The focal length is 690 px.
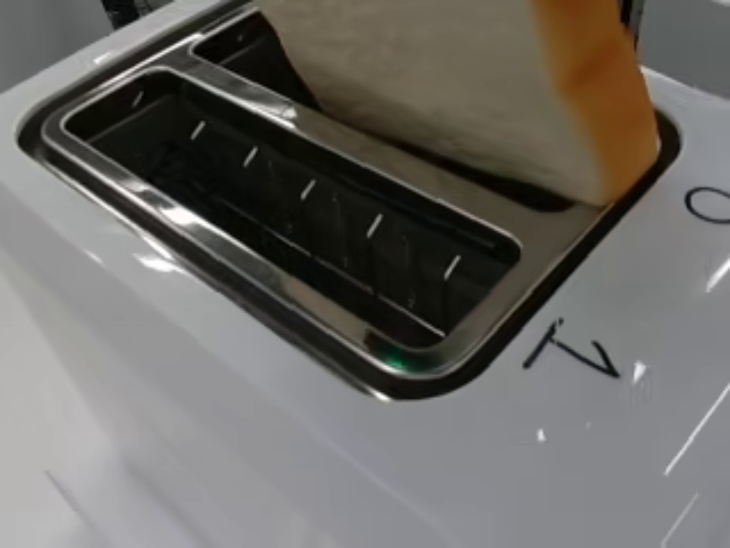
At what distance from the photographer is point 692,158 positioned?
165 millimetres

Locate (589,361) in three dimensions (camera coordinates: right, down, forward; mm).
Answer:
(42, 17, 133)

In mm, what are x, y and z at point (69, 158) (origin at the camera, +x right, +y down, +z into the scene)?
(-84, -32, 196)

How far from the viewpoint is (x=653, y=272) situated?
145 millimetres

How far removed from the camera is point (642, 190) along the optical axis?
161 mm

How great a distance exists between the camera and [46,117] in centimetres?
21.2

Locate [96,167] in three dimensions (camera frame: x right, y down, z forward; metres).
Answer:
(-0.074, -0.029, 0.190)

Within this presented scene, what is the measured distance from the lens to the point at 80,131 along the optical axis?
0.212m

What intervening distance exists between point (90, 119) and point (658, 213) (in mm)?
163

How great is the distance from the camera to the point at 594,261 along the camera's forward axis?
0.149 meters

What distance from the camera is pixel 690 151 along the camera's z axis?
167mm

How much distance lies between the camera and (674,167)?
6.47 inches

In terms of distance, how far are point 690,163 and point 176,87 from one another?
15.3 centimetres

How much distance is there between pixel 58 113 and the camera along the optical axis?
0.211 meters
